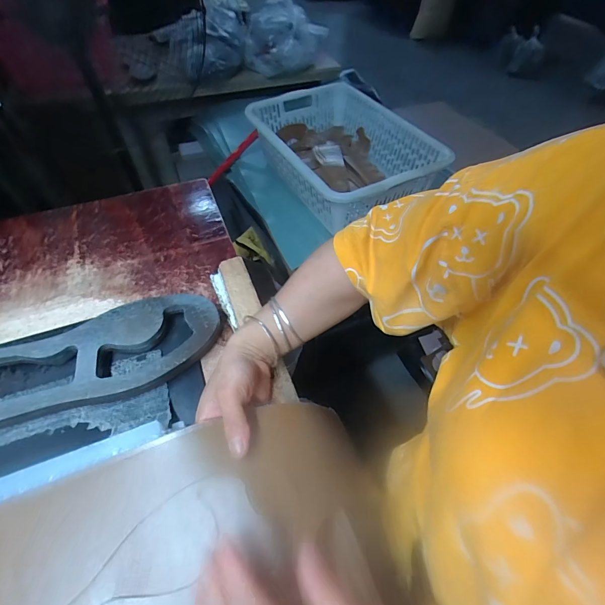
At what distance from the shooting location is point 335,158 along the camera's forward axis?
1.037m

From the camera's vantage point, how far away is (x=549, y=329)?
0.605 feet

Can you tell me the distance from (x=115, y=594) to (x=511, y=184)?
0.387m

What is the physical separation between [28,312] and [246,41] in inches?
52.33

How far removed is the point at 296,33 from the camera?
1312 millimetres

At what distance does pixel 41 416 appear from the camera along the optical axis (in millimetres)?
347

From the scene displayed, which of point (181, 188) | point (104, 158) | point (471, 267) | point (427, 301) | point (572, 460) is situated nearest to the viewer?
point (572, 460)

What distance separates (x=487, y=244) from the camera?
0.766 ft

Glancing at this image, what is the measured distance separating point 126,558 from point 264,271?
2.148 ft

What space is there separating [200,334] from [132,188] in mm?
1060

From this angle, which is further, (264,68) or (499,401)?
(264,68)

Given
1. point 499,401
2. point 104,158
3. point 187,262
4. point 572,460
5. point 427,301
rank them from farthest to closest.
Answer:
point 104,158 > point 187,262 > point 427,301 > point 499,401 > point 572,460

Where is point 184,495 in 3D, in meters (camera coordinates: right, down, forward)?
(-0.093, 0.153, 0.269)

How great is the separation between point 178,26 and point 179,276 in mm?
1193

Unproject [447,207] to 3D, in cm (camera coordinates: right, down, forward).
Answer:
(11.2, -7.4, 26.4)

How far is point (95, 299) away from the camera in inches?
17.60

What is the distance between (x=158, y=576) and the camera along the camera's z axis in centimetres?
24.4

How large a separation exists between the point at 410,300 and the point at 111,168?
3.907 ft

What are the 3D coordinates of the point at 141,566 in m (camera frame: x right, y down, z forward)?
(-0.117, 0.192, 0.247)

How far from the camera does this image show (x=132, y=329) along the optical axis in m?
0.387

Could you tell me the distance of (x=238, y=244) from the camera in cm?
116.3

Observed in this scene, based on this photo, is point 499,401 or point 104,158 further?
point 104,158

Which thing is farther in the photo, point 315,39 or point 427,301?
point 315,39
